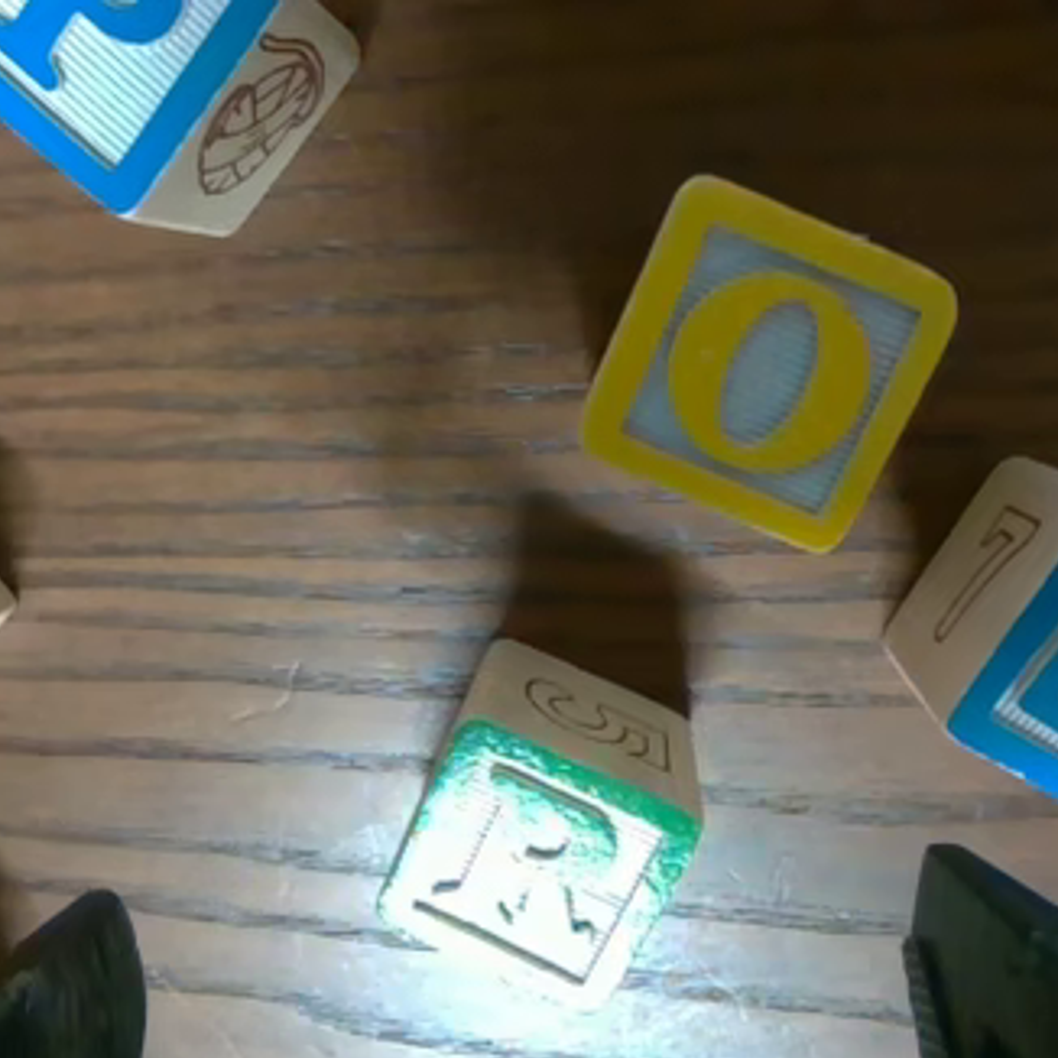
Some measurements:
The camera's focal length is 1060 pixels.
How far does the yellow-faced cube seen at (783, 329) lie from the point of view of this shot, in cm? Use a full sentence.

The yellow-faced cube seen at (783, 329) is at a depth of 10.3 centimetres.

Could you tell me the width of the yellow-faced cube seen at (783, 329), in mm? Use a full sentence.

A gripper closing on the yellow-faced cube seen at (783, 329) needs an opening of about 29 millimetres.

